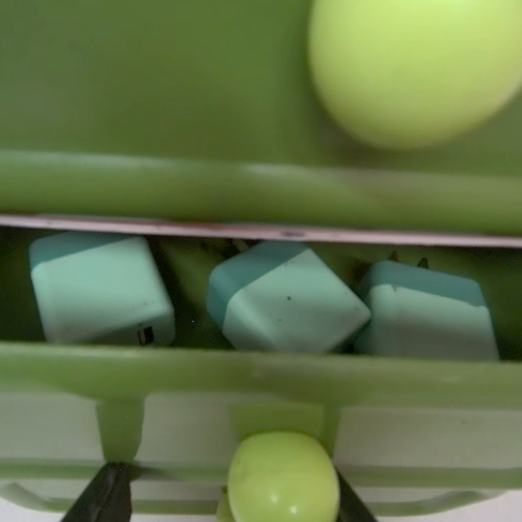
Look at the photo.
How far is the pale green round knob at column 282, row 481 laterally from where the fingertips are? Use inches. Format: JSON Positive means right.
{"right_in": 0.4}
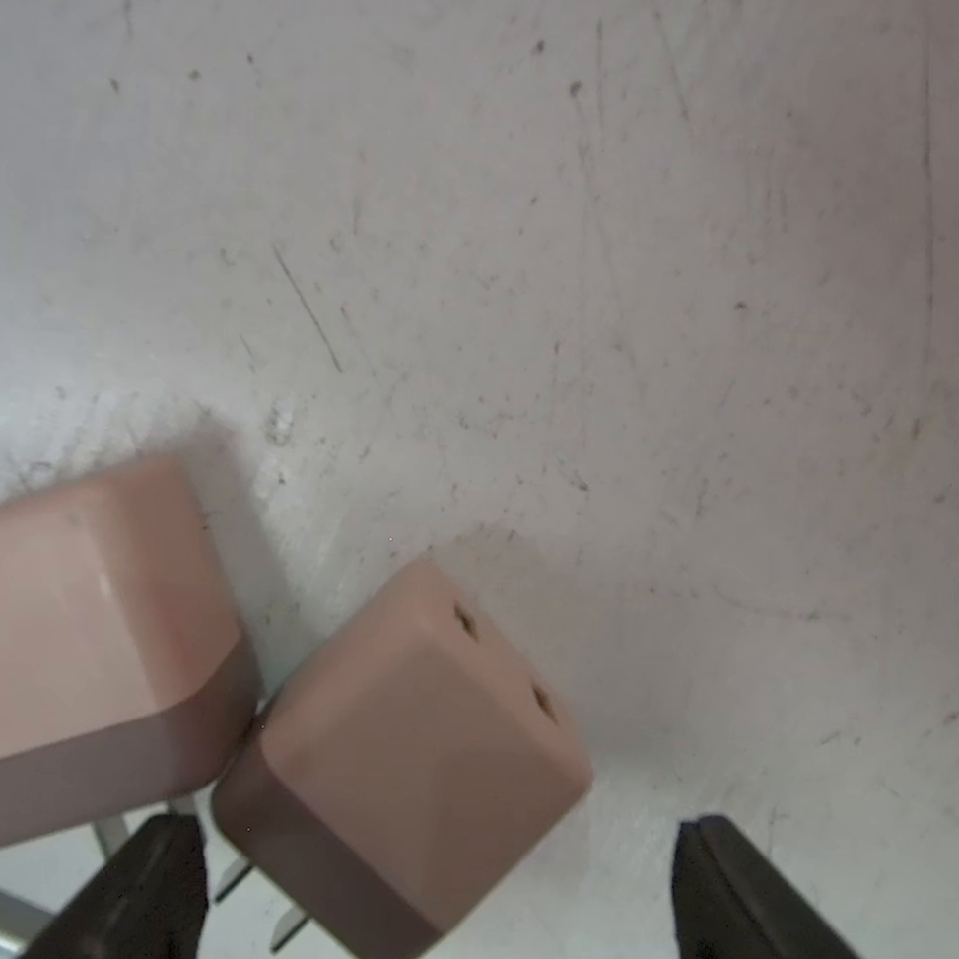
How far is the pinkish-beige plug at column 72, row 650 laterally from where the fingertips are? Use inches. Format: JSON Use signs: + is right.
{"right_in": -2.2}
